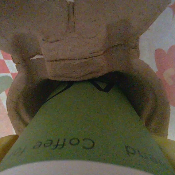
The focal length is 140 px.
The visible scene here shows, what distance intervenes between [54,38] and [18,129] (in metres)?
0.072

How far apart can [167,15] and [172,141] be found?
0.079m

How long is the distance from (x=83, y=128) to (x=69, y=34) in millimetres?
46

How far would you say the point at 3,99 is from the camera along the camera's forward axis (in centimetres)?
12.8

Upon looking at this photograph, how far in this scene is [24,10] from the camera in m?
0.063

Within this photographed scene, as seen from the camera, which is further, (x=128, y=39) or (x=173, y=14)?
(x=173, y=14)

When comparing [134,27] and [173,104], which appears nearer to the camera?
[134,27]

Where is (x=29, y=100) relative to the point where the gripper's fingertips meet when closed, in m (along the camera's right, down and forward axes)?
(-0.034, -0.027, 0.002)

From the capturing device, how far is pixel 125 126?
63mm

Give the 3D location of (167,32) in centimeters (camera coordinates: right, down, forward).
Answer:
(5.6, -3.8, 10.3)

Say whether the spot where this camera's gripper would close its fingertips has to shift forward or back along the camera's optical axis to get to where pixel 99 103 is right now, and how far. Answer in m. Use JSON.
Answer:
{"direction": "back", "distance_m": 0.021}

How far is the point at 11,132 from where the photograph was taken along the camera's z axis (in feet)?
0.491

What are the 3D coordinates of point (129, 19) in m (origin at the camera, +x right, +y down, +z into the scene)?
(0.020, -0.032, 0.068)

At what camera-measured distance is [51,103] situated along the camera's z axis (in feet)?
0.249

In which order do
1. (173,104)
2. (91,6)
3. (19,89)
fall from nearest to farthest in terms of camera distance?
(91,6) → (19,89) → (173,104)

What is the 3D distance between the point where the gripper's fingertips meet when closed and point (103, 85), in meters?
0.039

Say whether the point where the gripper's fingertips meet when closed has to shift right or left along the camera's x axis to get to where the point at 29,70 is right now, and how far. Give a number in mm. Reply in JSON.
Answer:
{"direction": "left", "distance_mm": 29}

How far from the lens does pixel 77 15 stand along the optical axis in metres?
0.066

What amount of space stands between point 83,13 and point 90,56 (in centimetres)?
2.0

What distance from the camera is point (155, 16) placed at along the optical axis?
67mm

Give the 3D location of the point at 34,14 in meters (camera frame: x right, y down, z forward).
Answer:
(-0.025, -0.034, 0.065)

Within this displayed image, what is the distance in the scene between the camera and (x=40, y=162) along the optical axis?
4.6 centimetres

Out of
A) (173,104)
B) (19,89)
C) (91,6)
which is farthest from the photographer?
(173,104)

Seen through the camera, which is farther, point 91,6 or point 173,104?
point 173,104

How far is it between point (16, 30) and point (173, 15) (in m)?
0.099

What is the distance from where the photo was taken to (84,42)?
7.2cm
